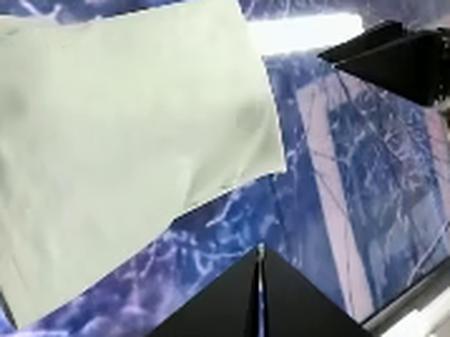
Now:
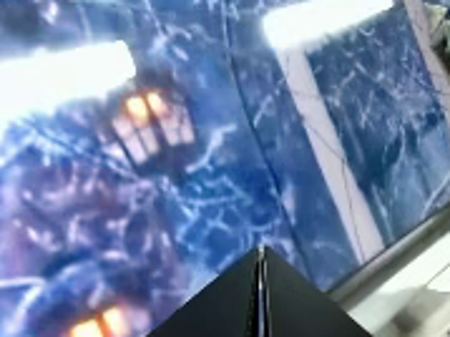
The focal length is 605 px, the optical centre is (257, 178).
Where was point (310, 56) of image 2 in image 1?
[329, 111]
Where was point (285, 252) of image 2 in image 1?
hidden
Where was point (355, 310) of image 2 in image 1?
out of view
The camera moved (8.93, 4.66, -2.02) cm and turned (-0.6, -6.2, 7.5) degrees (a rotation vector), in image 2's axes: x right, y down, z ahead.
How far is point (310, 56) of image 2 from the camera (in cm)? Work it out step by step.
Same point in image 1: (329, 111)
Lens distortion: small
Without the rotation = (329, 111) rotated by (0.6, 6.2, -7.5) degrees = (386, 90)
Shift in x = 386 − 310 = 76 px
Pixels from centre = 386 − 257 = 129 px
Depth = (focal length × move right − pixels from centre × move ahead) ÷ shift = (605 × 8.93 − 129 × (-2.02)) ÷ 76 = (5402.65 − (-260.58)) ÷ 76 = 5663.23 ÷ 76 = 74.5 cm
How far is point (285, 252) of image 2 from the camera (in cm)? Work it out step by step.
Same point in image 1: hidden, so can't triangulate
Depth by eye ≈ 67.1 cm
